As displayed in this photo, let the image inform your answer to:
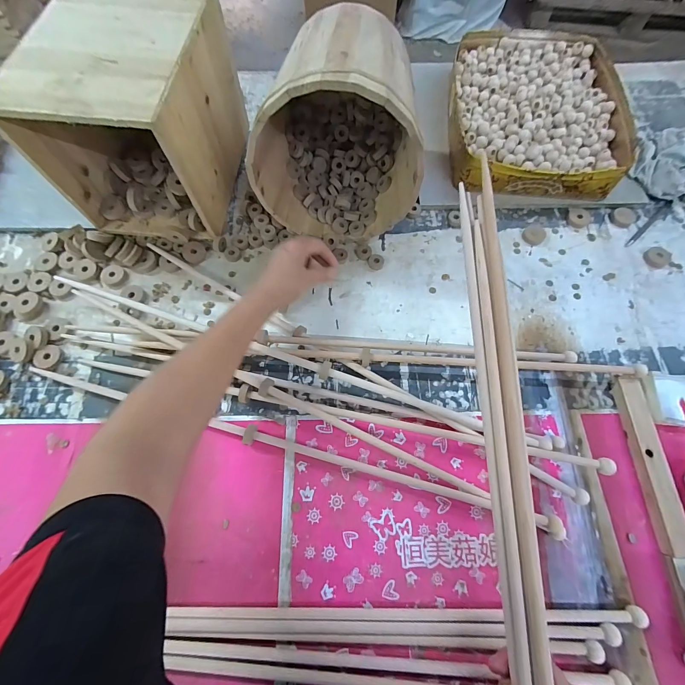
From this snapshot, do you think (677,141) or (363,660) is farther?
(677,141)

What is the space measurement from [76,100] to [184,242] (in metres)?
0.196

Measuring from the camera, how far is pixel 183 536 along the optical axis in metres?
0.373

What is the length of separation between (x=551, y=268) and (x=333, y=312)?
1.186 feet

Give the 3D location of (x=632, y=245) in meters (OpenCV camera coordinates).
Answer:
(0.482, -0.162, 0.527)

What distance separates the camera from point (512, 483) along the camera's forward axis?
11.92 inches

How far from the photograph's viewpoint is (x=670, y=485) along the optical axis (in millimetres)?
382

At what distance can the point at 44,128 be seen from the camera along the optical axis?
1.330 ft

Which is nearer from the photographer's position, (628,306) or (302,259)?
(302,259)

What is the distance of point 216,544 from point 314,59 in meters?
0.563

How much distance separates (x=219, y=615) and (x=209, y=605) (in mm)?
16

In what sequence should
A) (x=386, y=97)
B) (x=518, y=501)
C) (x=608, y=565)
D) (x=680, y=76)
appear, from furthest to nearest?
(x=680, y=76), (x=608, y=565), (x=386, y=97), (x=518, y=501)

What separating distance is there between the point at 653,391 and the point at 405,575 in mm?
403

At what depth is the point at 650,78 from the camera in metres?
0.657

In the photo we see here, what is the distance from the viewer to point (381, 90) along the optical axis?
335mm

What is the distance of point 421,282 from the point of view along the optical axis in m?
0.508

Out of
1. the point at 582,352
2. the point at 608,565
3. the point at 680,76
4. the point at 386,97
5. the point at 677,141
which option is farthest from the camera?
the point at 680,76

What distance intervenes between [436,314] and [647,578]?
0.395 metres

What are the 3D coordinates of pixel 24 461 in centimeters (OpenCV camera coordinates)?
(-40.6, 15.2, 40.5)

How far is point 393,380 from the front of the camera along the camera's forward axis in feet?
1.489

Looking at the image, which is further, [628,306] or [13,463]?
[628,306]

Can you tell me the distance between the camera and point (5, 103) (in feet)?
1.088

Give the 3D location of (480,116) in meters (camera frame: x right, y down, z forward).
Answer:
(0.243, -0.398, 0.560)
